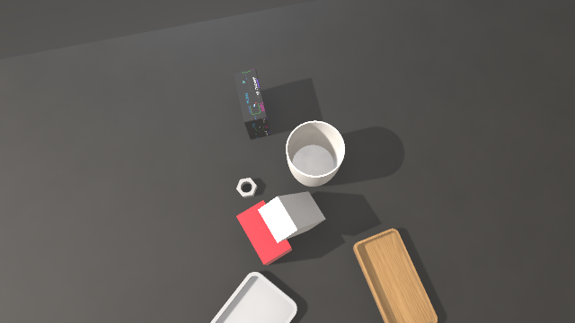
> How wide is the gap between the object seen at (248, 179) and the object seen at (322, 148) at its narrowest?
~5 cm.
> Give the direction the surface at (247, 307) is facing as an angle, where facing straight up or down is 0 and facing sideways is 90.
~0 deg.
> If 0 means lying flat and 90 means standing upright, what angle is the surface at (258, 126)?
~90 deg.
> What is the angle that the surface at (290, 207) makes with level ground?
~64 deg.
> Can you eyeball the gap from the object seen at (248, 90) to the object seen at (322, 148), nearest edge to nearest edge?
~4 cm.
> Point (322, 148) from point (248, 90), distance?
~14 cm.
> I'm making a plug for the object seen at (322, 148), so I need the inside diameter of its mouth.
~7 cm.
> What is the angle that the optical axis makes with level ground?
~75 deg.
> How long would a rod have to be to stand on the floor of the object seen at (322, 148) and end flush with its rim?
~9 cm.
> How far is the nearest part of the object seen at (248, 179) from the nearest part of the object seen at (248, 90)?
~6 cm.
